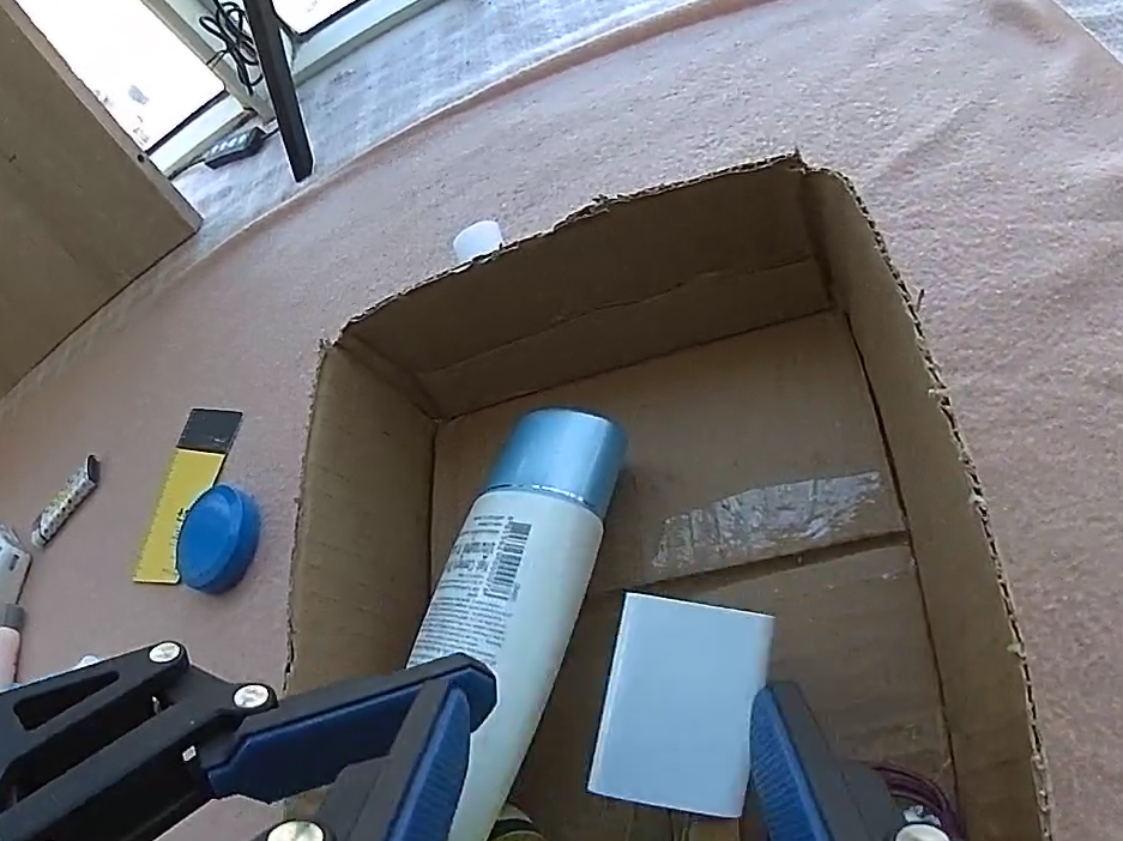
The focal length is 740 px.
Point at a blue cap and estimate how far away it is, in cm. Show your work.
Pixel: (566, 454)
Edges: (506, 443), (620, 471)
Size in the image = √((620 − 506)² + (471 − 443)²) = 117 px
True size ≈ 3.4 cm
Distance = focal length × true size ÷ size in the image = 740 × 3.4 ÷ 117 = 21.5 cm
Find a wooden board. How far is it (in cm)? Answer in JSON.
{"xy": [13, 211], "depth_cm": 39.4}
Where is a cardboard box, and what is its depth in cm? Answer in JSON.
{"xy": [732, 314], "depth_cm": 22.5}
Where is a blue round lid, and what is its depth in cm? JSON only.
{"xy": [219, 530], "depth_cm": 29.3}
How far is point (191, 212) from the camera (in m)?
0.446
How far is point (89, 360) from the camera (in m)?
0.458
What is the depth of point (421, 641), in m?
0.194
